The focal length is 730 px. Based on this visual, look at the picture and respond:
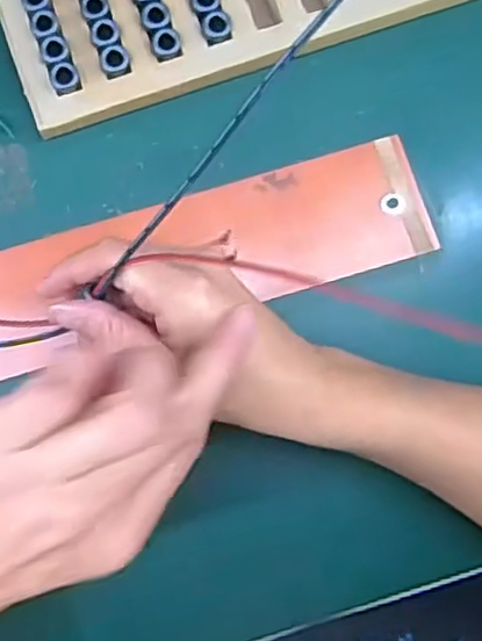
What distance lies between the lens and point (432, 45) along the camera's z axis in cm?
44.2

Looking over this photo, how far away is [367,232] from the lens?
435 mm

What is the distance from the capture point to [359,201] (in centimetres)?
43.4

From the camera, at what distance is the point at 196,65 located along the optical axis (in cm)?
41.3

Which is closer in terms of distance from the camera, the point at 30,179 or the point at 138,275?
the point at 138,275

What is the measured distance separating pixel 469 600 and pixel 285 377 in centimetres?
15.2

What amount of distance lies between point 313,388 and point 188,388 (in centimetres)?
9.7

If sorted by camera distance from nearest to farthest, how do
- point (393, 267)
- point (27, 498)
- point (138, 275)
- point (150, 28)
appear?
point (27, 498) → point (138, 275) → point (150, 28) → point (393, 267)

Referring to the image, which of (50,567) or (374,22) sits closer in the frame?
(50,567)

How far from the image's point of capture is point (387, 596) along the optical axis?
1.426 ft

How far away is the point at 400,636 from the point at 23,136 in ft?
1.097

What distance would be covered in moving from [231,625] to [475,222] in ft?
0.876

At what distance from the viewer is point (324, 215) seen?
43.3 centimetres

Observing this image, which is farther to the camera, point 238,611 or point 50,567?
point 238,611

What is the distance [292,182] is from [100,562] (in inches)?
9.38

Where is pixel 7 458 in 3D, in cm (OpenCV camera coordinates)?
(-8.3, 4.8, 26.2)

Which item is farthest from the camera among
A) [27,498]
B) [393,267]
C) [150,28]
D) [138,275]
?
[393,267]

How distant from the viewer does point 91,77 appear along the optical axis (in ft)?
1.327

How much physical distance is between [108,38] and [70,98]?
4.1cm

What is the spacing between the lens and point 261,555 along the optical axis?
0.438m

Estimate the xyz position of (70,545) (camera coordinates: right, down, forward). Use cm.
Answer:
(-6.4, 8.2, 28.1)

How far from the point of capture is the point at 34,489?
26.6 cm

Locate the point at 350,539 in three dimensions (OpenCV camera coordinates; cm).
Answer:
(5.7, 11.6, 43.6)
